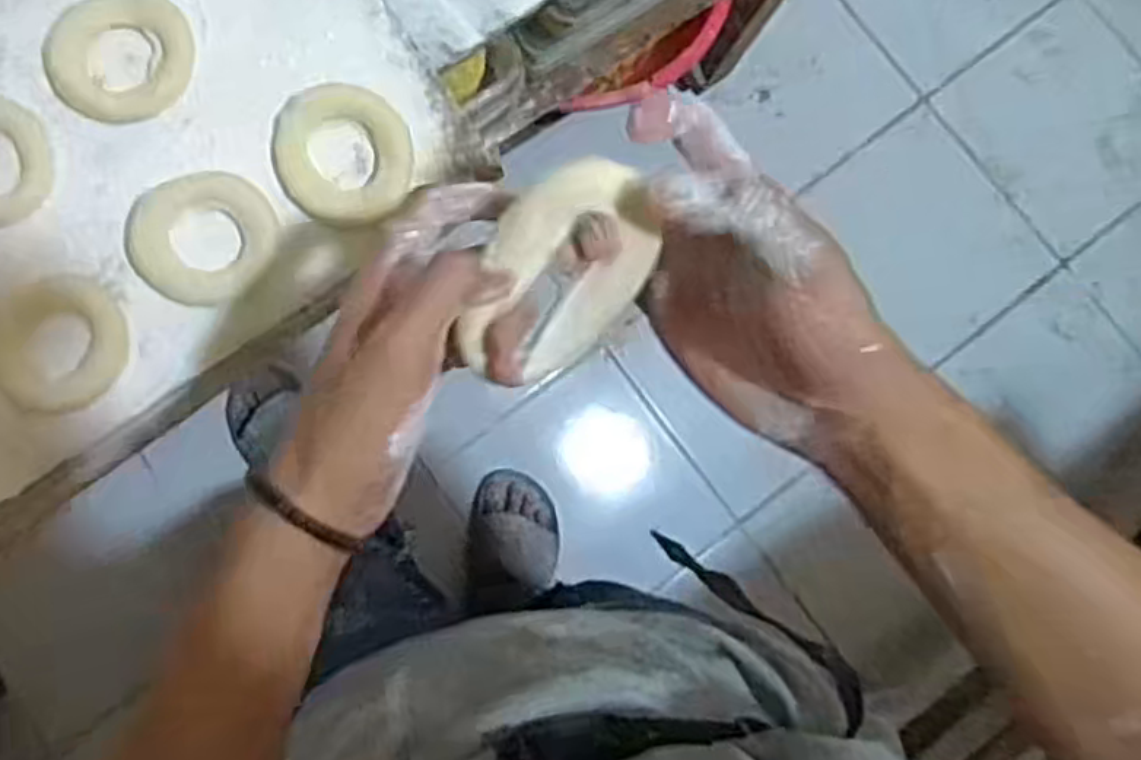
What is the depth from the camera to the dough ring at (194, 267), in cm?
56.5
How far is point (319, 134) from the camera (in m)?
0.568
